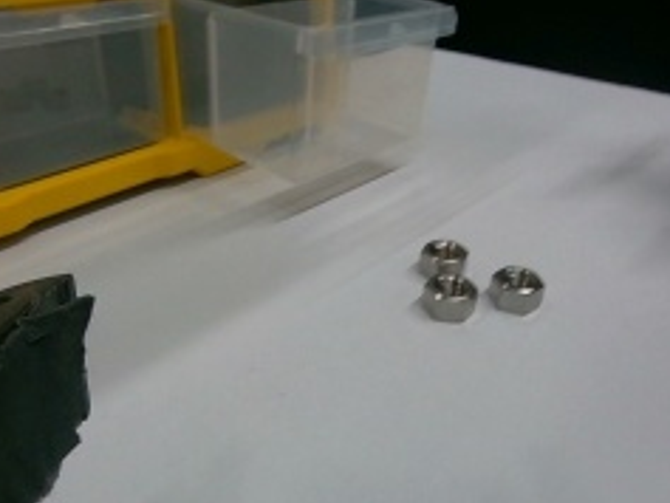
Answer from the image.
Q1. How far is the yellow organizer seen at (x=12, y=207) from me, looking through this camera? Round it. Spell it out.
A1. Thirty centimetres

Q2. Measure how far the yellow organizer seen at (x=12, y=207) and the spot at pixel (x=40, y=380) are from each other. Round it. Spell it out.
A2. Twenty-five centimetres

Q3. Guess how far the spot at pixel (x=487, y=464) is from the lens. Round it. Spell it out.
A3. Twenty centimetres

Q4. what depth is the spot at pixel (x=193, y=224) at
Round it. Spell it out.
A4. Thirty-three centimetres

Q5. Estimate depth: the spot at pixel (x=306, y=433). Round it. Spell it out.
A5. Twenty-one centimetres

Q6. Tell me the distance from the camera to the spot at pixel (x=278, y=38). Round it. Spell it out.
A6. Thirty centimetres

Q7. Estimate the distance from the camera to the spot at pixel (x=40, y=380). Round it. Spell it out.
A7. Eight centimetres

Q8. How far away does the spot at pixel (x=360, y=224) sit from the point where this was shot? Round it. Spell it out.
A8. Thirty-four centimetres

